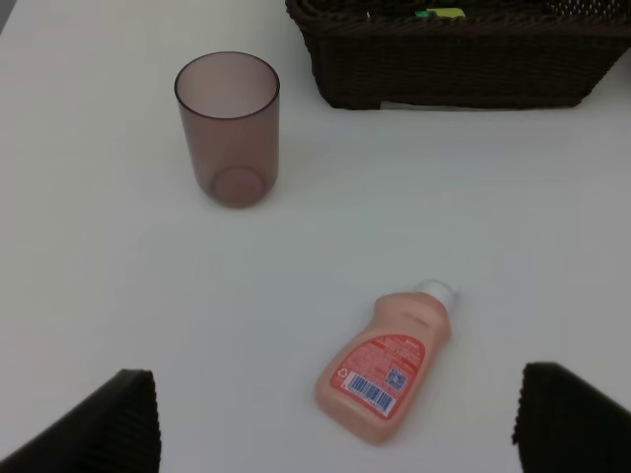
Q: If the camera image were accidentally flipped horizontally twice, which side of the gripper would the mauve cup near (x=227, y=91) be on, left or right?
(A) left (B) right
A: A
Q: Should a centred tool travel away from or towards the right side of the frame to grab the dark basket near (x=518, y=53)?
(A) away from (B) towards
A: B
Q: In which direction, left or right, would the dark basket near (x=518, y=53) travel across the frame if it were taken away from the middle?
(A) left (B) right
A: B
